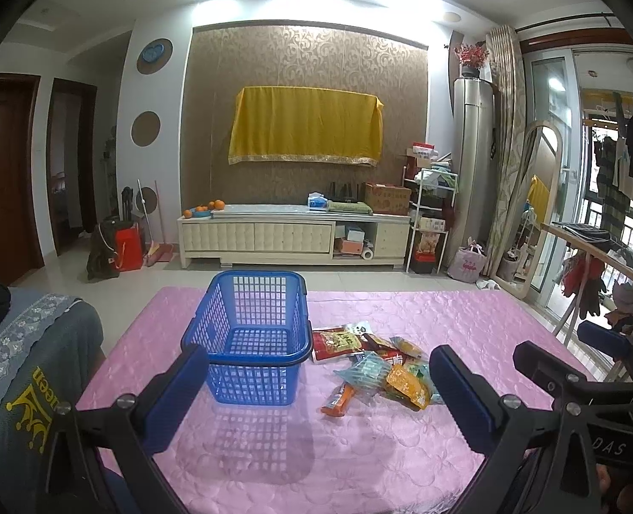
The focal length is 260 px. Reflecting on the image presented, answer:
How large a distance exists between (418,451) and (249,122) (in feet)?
6.720

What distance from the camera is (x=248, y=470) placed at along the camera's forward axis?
245mm

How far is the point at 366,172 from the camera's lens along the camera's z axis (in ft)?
6.695

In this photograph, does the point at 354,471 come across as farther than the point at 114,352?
No

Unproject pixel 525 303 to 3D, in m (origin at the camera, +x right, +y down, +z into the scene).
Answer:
(1.652, 0.343, 1.545)

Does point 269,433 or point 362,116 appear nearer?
point 269,433

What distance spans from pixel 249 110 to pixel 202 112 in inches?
16.28

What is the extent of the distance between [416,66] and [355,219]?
1.557m

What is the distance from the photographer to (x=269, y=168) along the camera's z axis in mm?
1959

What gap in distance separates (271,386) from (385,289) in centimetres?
146.5

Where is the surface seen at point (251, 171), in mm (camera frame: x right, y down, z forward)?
(-513, -680, 1953)

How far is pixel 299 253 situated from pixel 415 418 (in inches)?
62.28

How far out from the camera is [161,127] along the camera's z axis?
1.677m

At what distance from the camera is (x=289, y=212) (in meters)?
1.759

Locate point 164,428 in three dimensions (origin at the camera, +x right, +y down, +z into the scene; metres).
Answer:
(-0.051, 0.057, 0.062)

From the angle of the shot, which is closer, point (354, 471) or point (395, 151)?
point (354, 471)

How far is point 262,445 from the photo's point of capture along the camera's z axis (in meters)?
0.287

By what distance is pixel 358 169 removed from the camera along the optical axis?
2028 mm

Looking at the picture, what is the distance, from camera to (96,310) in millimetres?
1161

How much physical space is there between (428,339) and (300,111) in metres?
1.810

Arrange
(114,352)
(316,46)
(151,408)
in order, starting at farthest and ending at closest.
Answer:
(316,46)
(114,352)
(151,408)

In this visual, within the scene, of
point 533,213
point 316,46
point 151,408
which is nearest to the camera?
point 151,408

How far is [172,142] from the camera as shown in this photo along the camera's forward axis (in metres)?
1.741
